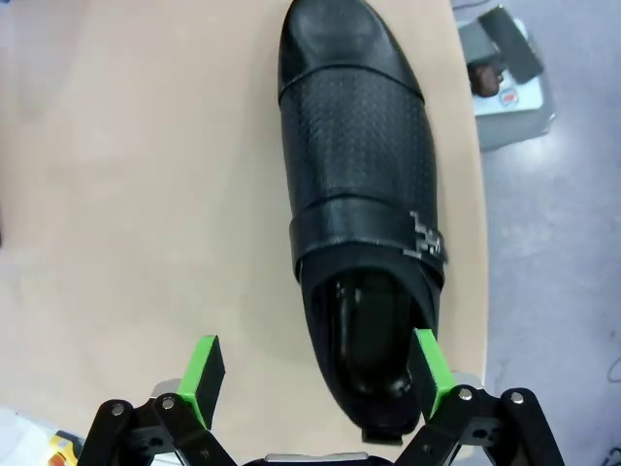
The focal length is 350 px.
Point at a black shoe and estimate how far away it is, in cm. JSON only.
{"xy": [367, 247], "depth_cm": 15.5}
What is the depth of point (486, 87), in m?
0.565
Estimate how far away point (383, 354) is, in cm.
16.5
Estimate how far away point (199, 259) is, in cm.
27.0
